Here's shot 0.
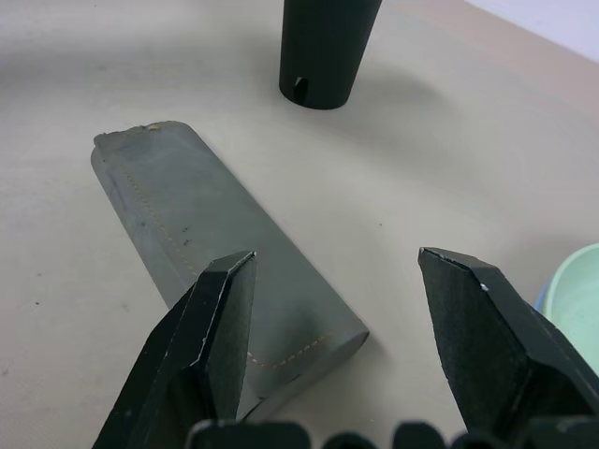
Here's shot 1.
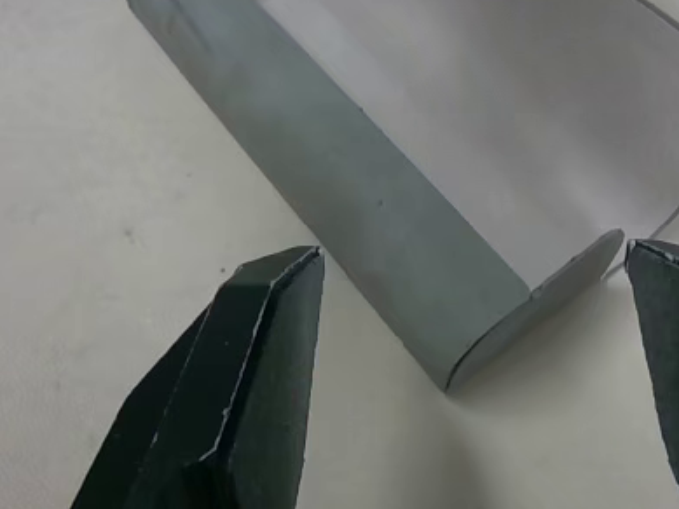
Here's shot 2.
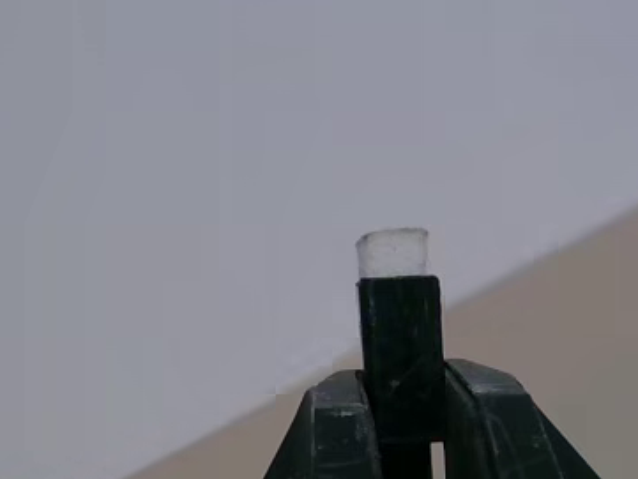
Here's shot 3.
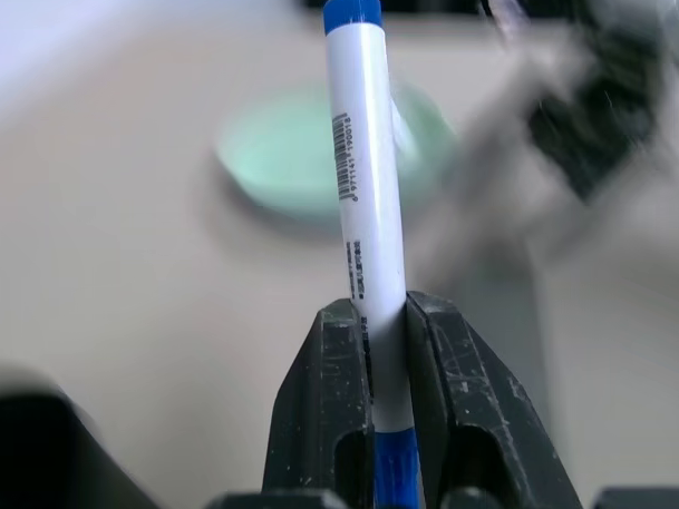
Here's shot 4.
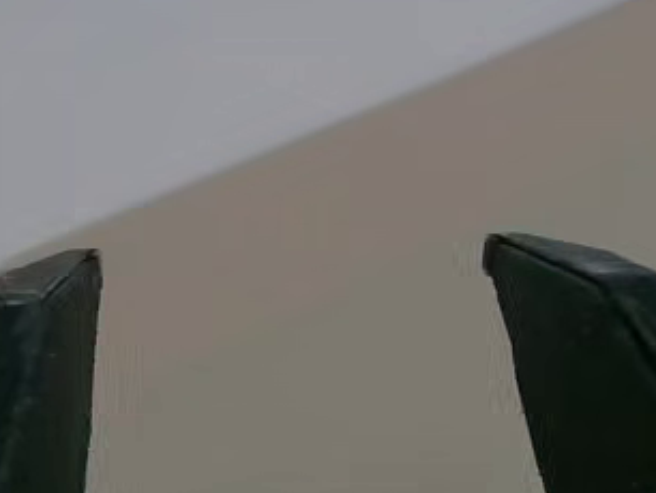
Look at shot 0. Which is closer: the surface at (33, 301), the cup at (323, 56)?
surface at (33, 301)
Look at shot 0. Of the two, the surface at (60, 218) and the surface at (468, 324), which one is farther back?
surface at (60, 218)
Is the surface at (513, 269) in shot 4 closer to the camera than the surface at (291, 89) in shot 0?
yep
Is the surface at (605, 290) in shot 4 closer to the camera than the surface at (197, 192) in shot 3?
yep
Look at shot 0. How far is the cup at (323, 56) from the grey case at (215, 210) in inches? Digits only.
6.0
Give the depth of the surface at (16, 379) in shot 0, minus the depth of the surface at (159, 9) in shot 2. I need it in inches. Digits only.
-15.8
